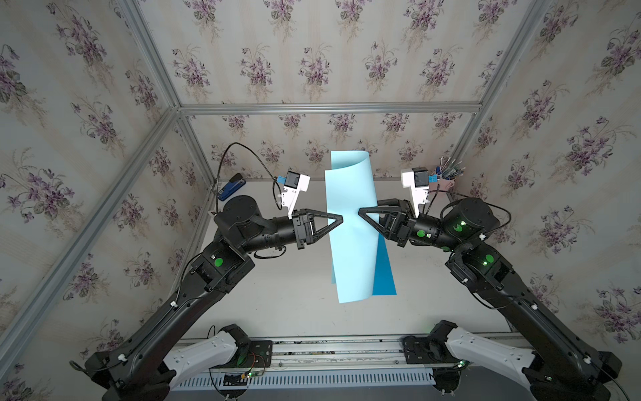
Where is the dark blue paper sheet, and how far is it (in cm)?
(384, 282), 89.4 cm
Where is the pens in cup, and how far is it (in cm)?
(448, 170), 113.1 cm
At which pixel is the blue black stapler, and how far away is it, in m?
(237, 182), 1.169 m
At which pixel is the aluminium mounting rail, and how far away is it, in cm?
(386, 354), 76.1 cm
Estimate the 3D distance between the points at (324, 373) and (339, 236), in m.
0.486
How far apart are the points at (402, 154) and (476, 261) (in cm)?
82.7
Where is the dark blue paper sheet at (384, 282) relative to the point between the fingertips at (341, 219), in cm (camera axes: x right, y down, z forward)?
18.7, 25.9, 39.1
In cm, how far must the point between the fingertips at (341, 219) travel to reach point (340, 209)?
2.0
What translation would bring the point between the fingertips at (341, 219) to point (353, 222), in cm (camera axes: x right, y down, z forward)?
2.4, 0.6, 0.2
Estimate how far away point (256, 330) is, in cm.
84.5
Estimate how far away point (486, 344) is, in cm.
56.4
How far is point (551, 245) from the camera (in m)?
0.721
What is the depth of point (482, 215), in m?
0.405
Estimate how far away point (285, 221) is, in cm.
47.1
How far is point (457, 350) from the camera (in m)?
0.612
